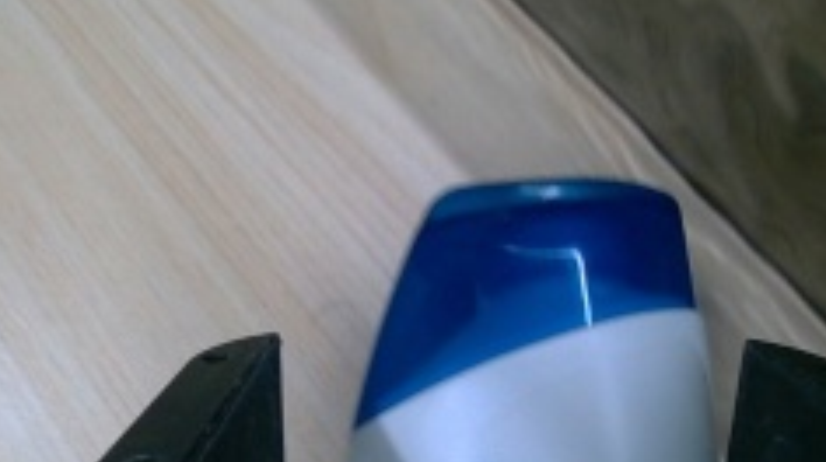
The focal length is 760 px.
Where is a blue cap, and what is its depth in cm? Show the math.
Position in the image: (544, 257)
Edges: (386, 315), (676, 211)
Size in the image = √((676 - 386)² + (315 - 211)²) = 308 px
True size ≈ 4.7 cm
Distance from the camera = focal length × true size / size in the image = 760 × 4.7 / 308 = 11.6 cm
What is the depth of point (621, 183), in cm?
11.6
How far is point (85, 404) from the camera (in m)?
0.14
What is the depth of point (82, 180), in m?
0.15
